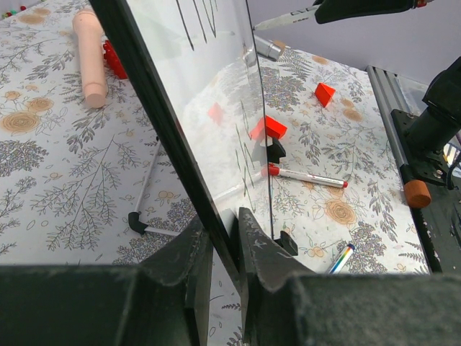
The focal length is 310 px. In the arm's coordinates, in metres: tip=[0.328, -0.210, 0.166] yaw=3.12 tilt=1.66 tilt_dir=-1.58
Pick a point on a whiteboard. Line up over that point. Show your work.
Whiteboard: at (197, 35)
Going straight down, the gripper lands at: (224, 215)
Offset right in the image ≈ -0.024 m
Offset up in the image ≈ 0.020 m
Image right, in the arm's axes = (cos(yaw), sin(yaw)) = (cos(3.12), sin(3.12)) = (-1.000, 0.022)
Image up, in the arm's axes = (-sin(yaw), cos(yaw)) = (-0.022, -1.000)
Move = offset right · image right + offset up · image up = -0.024 · (-1.000, 0.022) + 0.020 · (-0.022, -1.000) = (0.024, -0.021) m
New position = tip + move = (0.328, -0.210) + (0.024, -0.021) = (0.352, -0.231) m
Length of the move = √(0.024² + (-0.021)²) = 0.032 m
Lined up to begin with (within 0.02 m)? 0.032 ≥ 0.02, so no
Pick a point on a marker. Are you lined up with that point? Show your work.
Marker: at (338, 266)
Going straight down, the gripper lands at: (224, 215)
Offset right in the image ≈ 0.152 m
Offset up in the image ≈ 0.072 m (measured parallel to the ground, though from here the point appears below the landing spot)
Image right, in the arm's axes = (cos(yaw), sin(yaw)) = (cos(3.12), sin(3.12)) = (-1.000, 0.022)
Image up, in the arm's axes = (-sin(yaw), cos(yaw)) = (-0.022, -1.000)
Move = offset right · image right + offset up · image up = 0.152 · (-1.000, 0.022) + 0.072 · (-0.022, -1.000) = (-0.154, -0.069) m
New position = tip + move = (0.328, -0.210) + (-0.154, -0.069) = (0.174, -0.279) m
Length of the move = √((-0.154)² + (-0.069)²) = 0.169 m
Lined up (within 0.02 m)? 0.169 ≥ 0.02, so no
